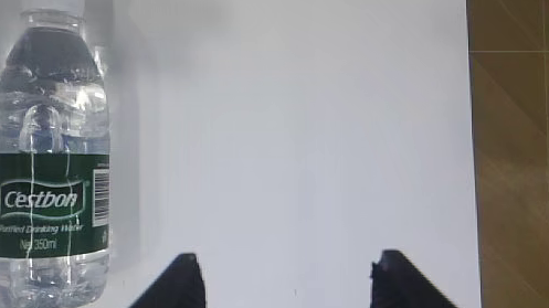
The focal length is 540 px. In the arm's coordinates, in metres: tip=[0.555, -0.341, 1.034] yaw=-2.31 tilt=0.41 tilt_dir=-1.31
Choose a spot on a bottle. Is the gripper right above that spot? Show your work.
Bottle: at (50, 133)
Spot straight below the gripper: (195, 162)
Error right in the picture: about -0.078 m
Error up in the picture: about 0.023 m
Picture right, in the arm's axes = (cos(yaw), sin(yaw)) = (cos(-2.31), sin(-2.31)) = (-0.674, -0.739)
Picture up, in the arm's axes = (-sin(yaw), cos(yaw)) = (0.739, -0.674)
Move = error right * picture right + error up * picture up = -0.078 * (-0.674, -0.739) + 0.023 * (0.739, -0.674) = (0.070, 0.042) m
New position = tip + move = (0.555, -0.341) + (0.070, 0.042) = (0.625, -0.299) m
Distance to move = sqrt(0.070^2 + 0.042^2) = 0.082 m
Lined up (within 0.02 m)? 0.082 >= 0.02, so no
